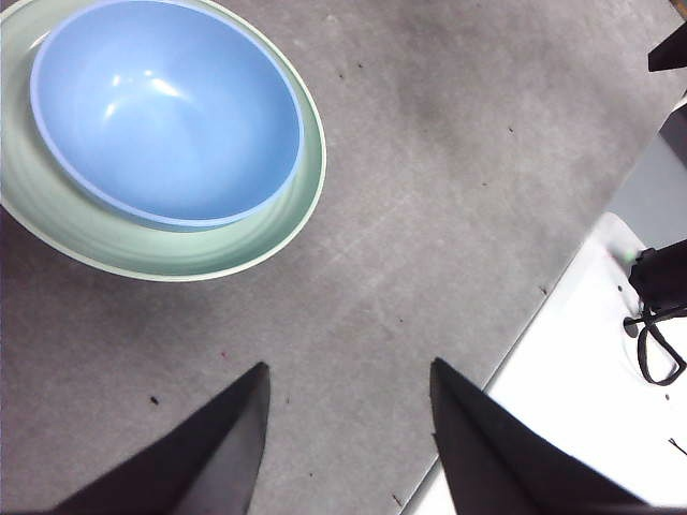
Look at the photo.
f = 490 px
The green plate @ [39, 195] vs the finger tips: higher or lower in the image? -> Higher
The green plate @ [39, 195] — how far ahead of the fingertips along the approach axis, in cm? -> 14.9 centimeters
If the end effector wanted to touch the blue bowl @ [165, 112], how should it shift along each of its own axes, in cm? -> Left 12.3 centimeters, up 4.8 centimeters, forward 23.0 centimeters
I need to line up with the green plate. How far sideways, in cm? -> Left 16.6 centimeters
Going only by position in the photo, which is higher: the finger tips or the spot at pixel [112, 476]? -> The finger tips
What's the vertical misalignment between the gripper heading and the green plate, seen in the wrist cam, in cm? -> Up 1.1 centimeters
